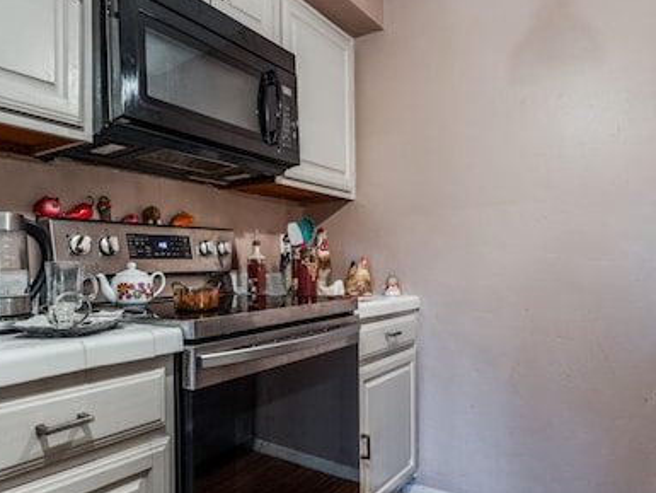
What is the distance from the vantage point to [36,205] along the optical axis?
139 centimetres

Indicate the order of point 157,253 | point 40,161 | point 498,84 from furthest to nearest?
point 498,84, point 157,253, point 40,161

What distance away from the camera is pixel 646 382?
69.3 inches

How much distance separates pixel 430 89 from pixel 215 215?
3.38 ft

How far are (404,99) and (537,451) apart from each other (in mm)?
1490

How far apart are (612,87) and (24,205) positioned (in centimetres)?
190

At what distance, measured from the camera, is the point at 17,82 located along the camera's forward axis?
1107 millimetres

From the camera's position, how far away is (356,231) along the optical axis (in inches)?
92.4

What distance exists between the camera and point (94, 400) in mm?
908

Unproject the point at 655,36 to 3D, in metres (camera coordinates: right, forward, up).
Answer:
(1.07, 1.77, 0.68)

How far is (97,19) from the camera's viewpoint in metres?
1.25

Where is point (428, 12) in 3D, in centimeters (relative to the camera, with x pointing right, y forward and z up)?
(41, 220, 97)

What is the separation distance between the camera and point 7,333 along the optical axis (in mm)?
1021

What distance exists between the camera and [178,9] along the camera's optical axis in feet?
4.54

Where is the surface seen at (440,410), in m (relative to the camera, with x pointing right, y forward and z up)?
(0.46, 2.11, -0.67)

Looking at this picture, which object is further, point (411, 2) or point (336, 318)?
point (411, 2)

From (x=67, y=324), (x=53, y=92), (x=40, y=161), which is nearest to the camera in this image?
(x=67, y=324)

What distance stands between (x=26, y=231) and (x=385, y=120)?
5.02ft

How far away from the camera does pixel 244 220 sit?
2.14m

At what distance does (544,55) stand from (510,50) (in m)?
0.13

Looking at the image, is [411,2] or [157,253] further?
[411,2]

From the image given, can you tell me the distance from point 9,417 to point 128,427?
9.2 inches

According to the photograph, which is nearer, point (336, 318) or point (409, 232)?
point (336, 318)
